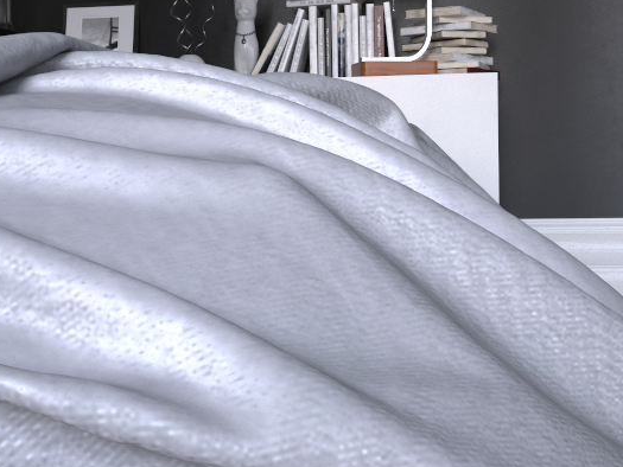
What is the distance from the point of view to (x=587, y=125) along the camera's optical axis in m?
4.32

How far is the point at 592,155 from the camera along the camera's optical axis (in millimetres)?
4328

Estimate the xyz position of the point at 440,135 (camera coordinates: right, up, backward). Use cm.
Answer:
(46, 35, -375)

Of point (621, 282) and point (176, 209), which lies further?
point (621, 282)

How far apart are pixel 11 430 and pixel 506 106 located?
13.3 feet

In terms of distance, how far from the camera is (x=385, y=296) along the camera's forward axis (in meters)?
0.61

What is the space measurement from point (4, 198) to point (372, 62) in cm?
322

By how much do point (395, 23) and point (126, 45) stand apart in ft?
3.77

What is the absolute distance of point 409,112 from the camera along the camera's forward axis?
3752mm

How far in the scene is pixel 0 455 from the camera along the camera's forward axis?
464 millimetres

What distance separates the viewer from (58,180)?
24.9 inches

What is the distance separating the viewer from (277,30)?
160 inches

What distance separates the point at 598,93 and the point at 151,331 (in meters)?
4.05

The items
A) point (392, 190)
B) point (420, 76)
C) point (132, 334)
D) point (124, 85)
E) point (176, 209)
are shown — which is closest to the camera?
point (132, 334)

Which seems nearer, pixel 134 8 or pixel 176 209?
pixel 176 209

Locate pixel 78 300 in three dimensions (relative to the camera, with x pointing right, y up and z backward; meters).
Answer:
(-0.11, -0.03, -0.51)

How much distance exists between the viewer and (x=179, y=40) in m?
4.16

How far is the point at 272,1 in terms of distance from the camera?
443cm

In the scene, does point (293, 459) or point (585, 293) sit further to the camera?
point (585, 293)

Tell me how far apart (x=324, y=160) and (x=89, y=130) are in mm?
160

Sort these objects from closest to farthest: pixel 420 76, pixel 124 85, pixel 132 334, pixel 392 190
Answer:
1. pixel 132 334
2. pixel 392 190
3. pixel 124 85
4. pixel 420 76

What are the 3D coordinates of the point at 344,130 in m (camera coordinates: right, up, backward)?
(0.03, 0.08, -0.83)

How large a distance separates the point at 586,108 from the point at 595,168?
25 cm
